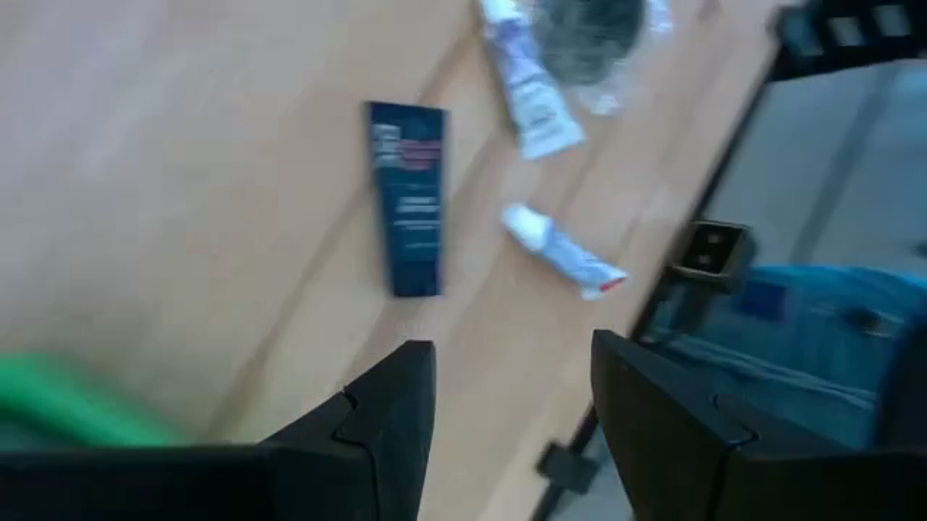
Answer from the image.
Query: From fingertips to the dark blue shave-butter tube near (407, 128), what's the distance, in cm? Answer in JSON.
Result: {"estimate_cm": 17.0}
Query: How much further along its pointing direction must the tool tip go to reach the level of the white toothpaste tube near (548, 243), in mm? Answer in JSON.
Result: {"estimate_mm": 174}
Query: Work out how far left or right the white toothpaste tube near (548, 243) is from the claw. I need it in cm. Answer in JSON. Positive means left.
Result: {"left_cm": -3.8}
